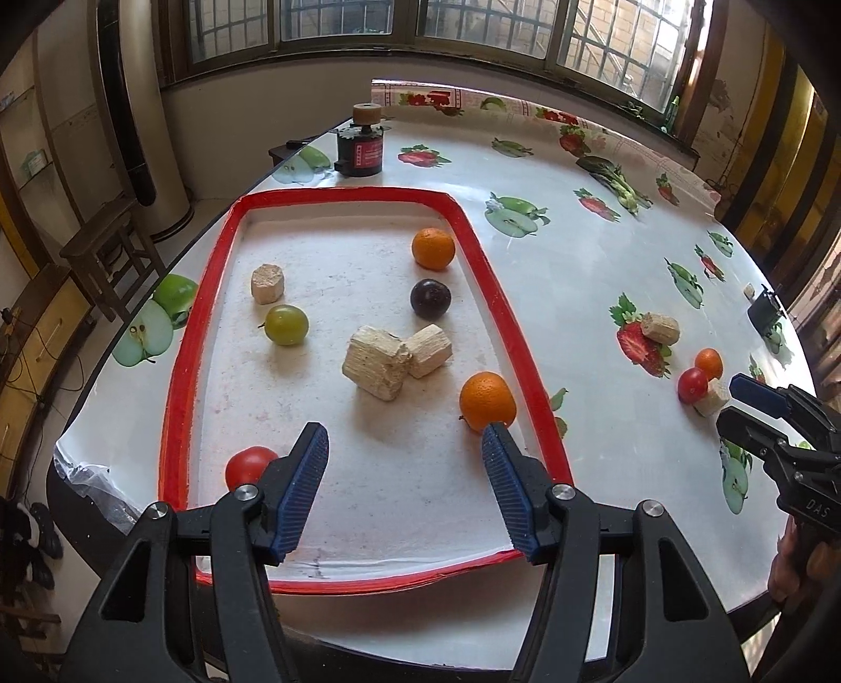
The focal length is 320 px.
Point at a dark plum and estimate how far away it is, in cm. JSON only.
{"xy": [430, 298], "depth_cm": 21.5}
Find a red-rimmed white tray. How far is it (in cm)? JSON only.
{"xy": [179, 368], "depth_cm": 15.0}
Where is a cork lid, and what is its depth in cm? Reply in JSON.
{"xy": [367, 113], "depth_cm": 30.0}
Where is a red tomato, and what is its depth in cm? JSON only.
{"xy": [247, 465], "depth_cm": 12.7}
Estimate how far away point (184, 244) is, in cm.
142.5
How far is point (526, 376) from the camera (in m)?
0.19
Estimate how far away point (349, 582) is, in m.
0.11
